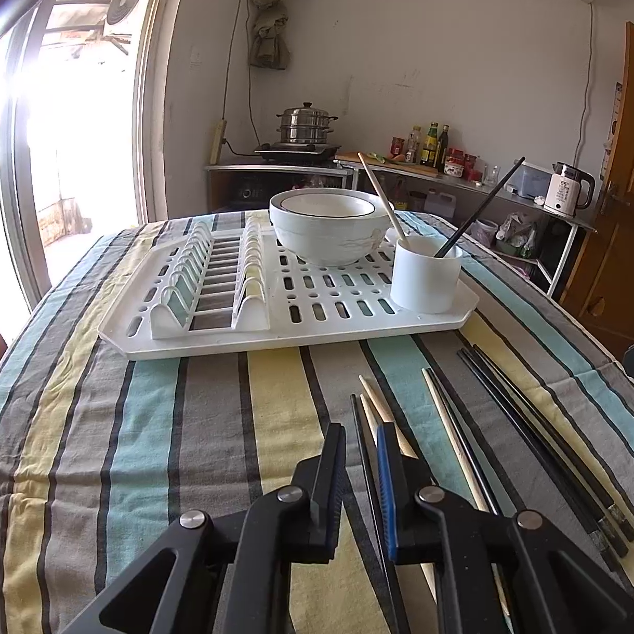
1. Could a parallel gripper set to 3 centimetres close around the cup @ (424, 282)?
Nope
2. What depth does the camera see the striped cloth @ (205, 444) at (cm)?
18.2 centimetres
3. How far from the cup @ (424, 282) is the black chopstick @ (606, 500) (cm)?
25.3 centimetres
